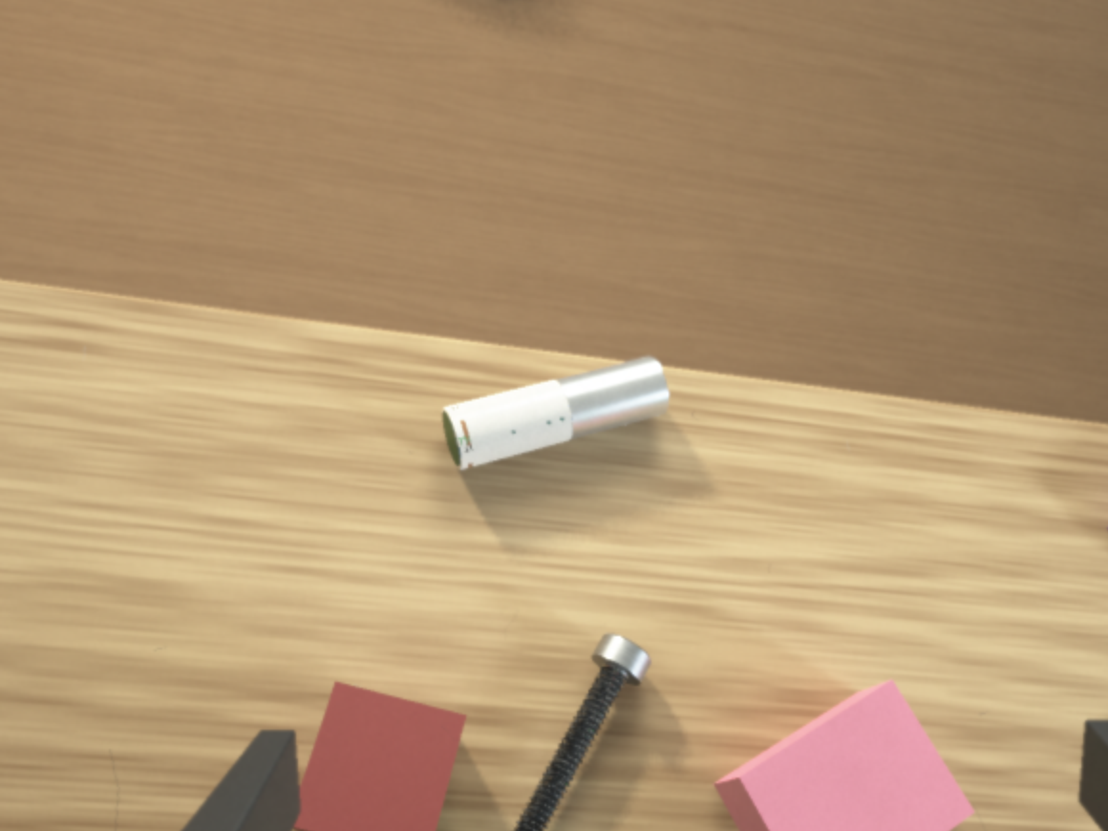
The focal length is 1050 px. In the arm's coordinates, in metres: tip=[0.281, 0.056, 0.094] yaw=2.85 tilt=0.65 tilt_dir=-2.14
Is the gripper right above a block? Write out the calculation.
Block: pixel (379, 770)
Where the gripper would land if lowered vertically: (524, 823)
Error right in the image ≈ -0.037 m
Error up in the image ≈ 0.011 m
Image right, in the arm's axes = (cos(yaw), sin(yaw)) = (cos(2.85), sin(2.85)) = (-0.958, 0.287)
Image up, in the arm's axes = (-sin(yaw), cos(yaw)) = (-0.287, -0.958)
Move = error right * image right + error up * image up = -0.037 * (-0.958, 0.287) + 0.011 * (-0.287, -0.958) = (0.032, -0.021) m
Target = tip + move = (0.281, 0.056) + (0.032, -0.021) = (0.313, 0.035) m
Length of the move = sqrt(0.032^2 + (-0.021)^2) = 0.038 m
Lined up (within 0.02 m)? 0.038 >= 0.02, so no
